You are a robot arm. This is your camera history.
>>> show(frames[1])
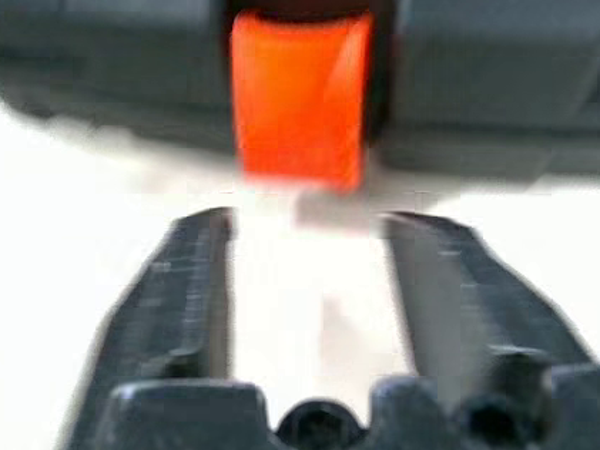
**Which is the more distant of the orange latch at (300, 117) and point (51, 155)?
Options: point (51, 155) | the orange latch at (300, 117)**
point (51, 155)

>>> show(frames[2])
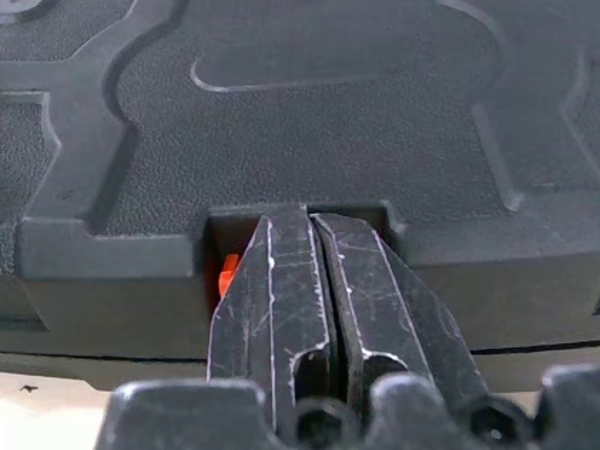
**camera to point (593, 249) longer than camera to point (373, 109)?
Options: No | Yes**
No

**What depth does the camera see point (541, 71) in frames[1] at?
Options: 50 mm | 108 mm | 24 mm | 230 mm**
108 mm

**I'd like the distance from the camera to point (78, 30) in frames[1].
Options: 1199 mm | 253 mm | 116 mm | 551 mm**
116 mm

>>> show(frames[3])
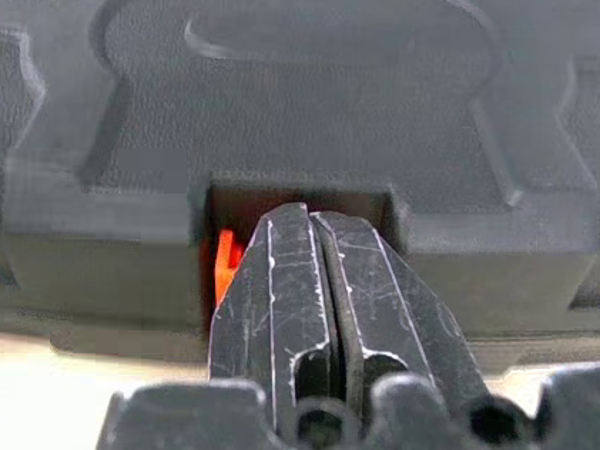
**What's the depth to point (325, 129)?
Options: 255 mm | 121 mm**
121 mm

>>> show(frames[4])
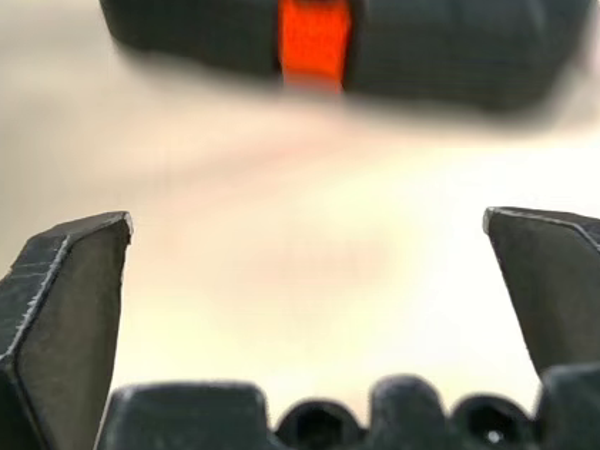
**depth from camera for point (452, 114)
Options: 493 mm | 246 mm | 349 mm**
246 mm

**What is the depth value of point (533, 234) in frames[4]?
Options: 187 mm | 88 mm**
88 mm

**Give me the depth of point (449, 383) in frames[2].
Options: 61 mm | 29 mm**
61 mm

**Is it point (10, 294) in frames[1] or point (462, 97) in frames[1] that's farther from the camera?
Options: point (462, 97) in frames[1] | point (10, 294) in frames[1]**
point (10, 294) in frames[1]

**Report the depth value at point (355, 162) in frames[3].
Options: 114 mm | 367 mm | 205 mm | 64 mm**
114 mm

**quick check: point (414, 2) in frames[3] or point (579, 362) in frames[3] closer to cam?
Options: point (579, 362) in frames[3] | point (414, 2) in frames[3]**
point (579, 362) in frames[3]

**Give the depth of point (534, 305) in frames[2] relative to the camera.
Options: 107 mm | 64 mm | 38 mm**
107 mm

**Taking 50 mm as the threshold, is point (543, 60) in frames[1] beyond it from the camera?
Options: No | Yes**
Yes

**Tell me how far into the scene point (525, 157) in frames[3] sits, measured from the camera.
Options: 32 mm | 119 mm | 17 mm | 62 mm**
119 mm

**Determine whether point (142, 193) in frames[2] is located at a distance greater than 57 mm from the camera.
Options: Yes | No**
Yes

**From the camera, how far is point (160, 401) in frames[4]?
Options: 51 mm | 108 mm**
51 mm

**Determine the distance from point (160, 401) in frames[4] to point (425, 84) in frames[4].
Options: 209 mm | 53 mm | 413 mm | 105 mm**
209 mm

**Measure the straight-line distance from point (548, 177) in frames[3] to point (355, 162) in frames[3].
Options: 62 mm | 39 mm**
39 mm

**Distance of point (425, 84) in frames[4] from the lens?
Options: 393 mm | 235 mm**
235 mm

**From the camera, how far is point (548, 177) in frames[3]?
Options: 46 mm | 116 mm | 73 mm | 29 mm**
116 mm

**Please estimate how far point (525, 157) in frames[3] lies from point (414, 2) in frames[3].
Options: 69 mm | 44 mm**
69 mm

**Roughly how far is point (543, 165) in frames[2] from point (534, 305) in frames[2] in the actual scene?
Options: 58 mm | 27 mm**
27 mm

